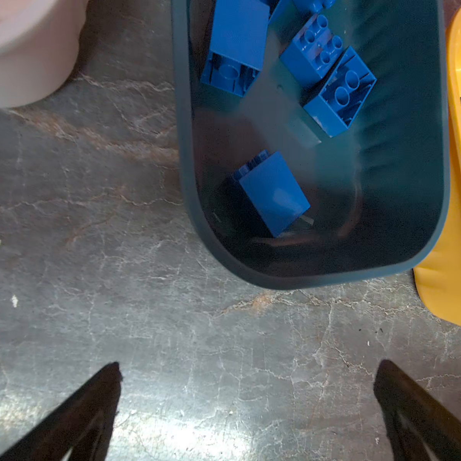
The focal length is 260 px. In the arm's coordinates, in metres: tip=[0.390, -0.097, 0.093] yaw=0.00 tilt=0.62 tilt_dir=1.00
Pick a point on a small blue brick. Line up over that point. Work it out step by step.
Small blue brick: pixel (334, 106)
Where the gripper would land: (200, 316)
Error right in the picture ≈ 0.090 m
Error up in the picture ≈ 0.137 m
Picture right, in the arm's axes = (cos(yaw), sin(yaw)) = (cos(0.00), sin(0.00)) = (1.000, 0.000)
Picture up, in the arm's axes = (-sin(yaw), cos(yaw)) = (0.000, 1.000)
Move = error right · picture right + error up · picture up = 0.090 · (1.000, 0.000) + 0.137 · (0.000, 1.000) = (0.090, 0.137) m
New position = tip + move = (0.390, -0.097) + (0.090, 0.137) = (0.480, 0.040) m
Distance to move = √(0.090² + 0.137²) = 0.164 m
Lined up to begin with (within 0.02 m)? 0.164 ≥ 0.02, so no
